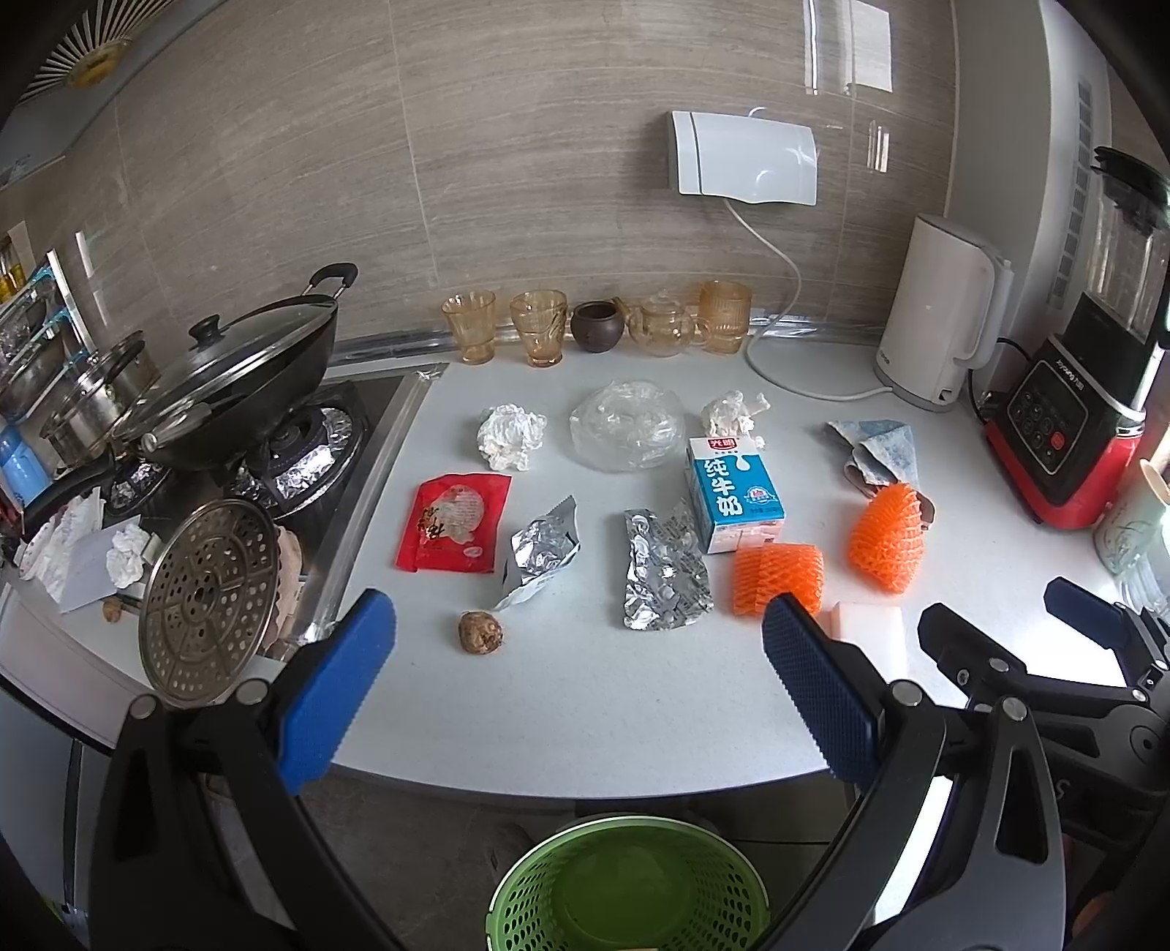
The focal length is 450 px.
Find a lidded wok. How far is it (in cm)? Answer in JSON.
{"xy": [234, 373], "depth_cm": 30.3}
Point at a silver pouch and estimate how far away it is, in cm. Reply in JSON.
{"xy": [543, 549], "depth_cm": 35.7}
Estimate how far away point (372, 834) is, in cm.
79.2
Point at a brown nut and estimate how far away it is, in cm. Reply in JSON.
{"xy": [480, 633], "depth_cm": 30.8}
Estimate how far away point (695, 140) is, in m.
0.407
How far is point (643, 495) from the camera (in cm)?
42.1
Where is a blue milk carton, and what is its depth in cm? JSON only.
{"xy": [733, 494], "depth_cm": 35.7}
